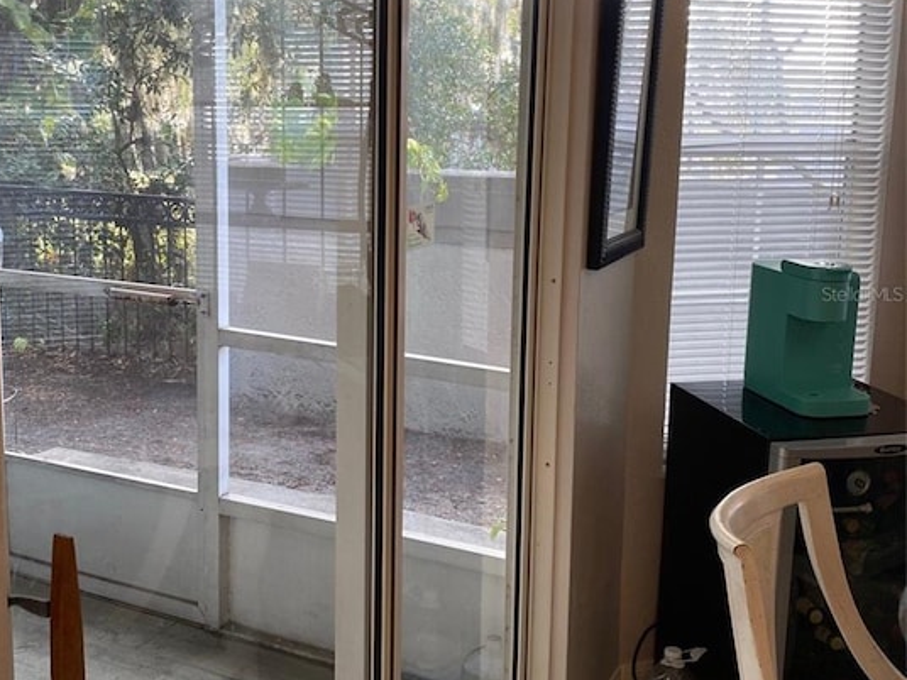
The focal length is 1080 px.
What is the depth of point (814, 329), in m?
2.41
